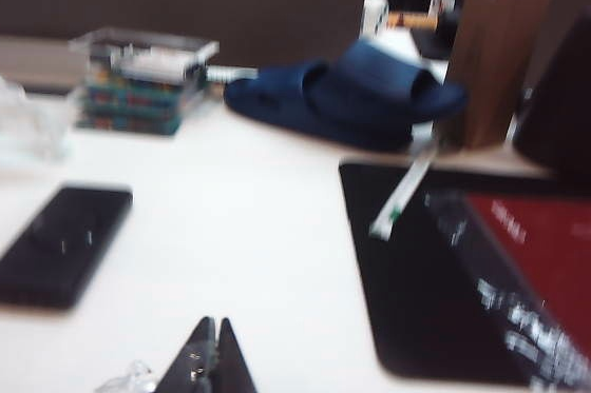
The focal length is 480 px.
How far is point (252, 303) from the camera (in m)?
0.353
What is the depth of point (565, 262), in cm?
40.6
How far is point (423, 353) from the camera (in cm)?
32.0
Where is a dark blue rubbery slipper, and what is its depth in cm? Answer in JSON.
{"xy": [362, 100], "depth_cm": 56.8}
